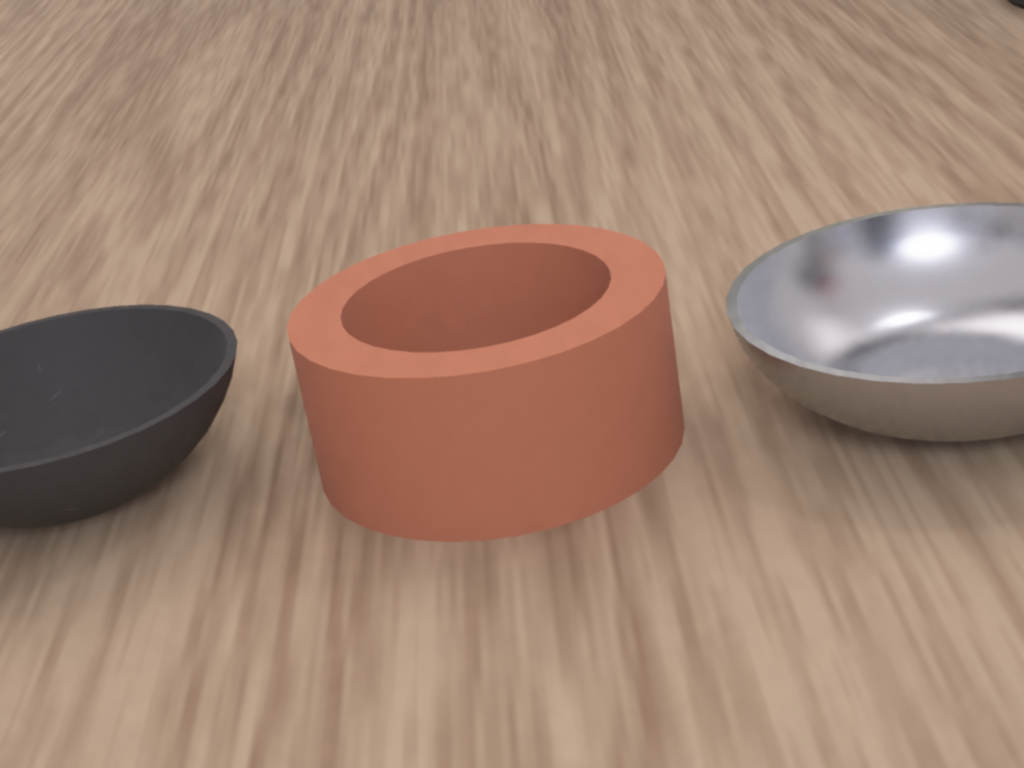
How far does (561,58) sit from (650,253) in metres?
0.428

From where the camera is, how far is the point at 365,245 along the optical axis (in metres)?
0.657

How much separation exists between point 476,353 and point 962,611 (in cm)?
13.5

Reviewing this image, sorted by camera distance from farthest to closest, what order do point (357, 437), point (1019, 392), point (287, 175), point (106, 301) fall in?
point (287, 175)
point (106, 301)
point (357, 437)
point (1019, 392)

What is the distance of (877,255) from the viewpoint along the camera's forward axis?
1.671ft

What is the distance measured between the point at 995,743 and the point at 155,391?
295 millimetres

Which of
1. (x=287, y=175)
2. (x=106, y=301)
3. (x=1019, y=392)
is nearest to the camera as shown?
(x=1019, y=392)

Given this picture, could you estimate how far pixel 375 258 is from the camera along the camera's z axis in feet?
1.642

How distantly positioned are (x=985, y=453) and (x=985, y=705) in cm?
10.8

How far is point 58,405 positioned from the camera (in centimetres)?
53.2

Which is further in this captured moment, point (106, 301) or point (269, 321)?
point (106, 301)

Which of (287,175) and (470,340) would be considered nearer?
(470,340)

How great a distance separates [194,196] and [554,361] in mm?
377

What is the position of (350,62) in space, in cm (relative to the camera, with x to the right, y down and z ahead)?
(-9.1, -18.2, 94.0)

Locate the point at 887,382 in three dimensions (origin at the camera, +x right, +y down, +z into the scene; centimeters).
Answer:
(9.2, 0.0, 40.8)

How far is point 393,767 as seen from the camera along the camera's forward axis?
35.4cm

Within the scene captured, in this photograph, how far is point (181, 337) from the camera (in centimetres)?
52.6

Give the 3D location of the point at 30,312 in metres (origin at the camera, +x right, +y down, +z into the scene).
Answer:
(-0.187, -0.028, 0.646)

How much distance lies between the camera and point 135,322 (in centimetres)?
53.4

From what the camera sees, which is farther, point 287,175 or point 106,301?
point 287,175

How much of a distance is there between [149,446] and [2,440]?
9.1 centimetres

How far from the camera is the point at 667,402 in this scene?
45.2cm

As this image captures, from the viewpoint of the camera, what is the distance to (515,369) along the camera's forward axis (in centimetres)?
41.5
